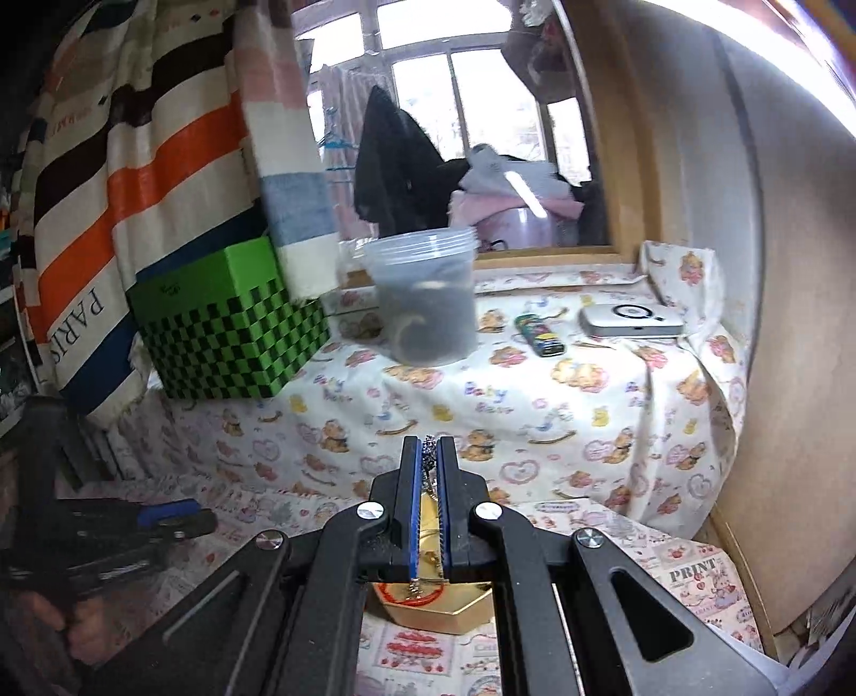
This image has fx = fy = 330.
- Would the test x > width / 2 evaluate to true for the bear-print cloth located at <634, 426>?
- yes
- Which way should the wrist camera pan, left or right, to bring the bear-print cloth located at <634, 426> to the middle of the image?
- right
- Which vertical edge of the picture, left or right, is furthest from the green checkered box located at <221, 330>?
- right
- Suppose the picture is rotated 270 degrees counterclockwise. Is the green checkered box located at <221, 330> then in the bottom or top half?
- top
